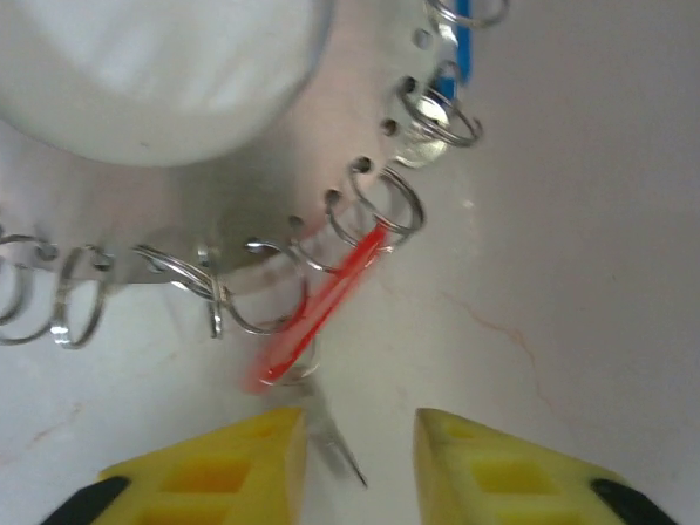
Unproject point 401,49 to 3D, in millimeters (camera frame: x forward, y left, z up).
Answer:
(120, -13, 55)

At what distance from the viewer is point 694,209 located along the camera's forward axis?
0.150 m

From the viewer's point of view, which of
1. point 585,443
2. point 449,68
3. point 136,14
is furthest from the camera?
point 585,443

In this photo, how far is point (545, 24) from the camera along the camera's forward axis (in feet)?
0.423

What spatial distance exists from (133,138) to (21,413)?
6.9cm

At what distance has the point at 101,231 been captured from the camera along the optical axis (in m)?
0.107

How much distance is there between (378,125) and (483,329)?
0.217ft

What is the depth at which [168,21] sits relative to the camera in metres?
0.105

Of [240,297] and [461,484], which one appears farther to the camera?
[240,297]

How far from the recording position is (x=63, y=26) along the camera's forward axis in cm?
10.0

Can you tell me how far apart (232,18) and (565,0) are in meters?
0.093

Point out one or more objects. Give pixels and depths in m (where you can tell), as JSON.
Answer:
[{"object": "blue key", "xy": [456, 38], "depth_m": 0.122}, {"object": "keyring", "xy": [215, 295]}, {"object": "red key", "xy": [327, 294], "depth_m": 0.122}]

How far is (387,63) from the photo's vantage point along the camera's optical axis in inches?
4.70

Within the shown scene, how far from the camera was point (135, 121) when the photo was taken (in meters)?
0.106

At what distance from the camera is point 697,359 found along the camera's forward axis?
0.519ft

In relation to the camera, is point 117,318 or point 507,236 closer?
point 117,318

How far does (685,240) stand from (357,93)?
120 millimetres

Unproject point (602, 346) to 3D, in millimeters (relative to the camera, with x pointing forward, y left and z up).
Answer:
(147, -82, -27)
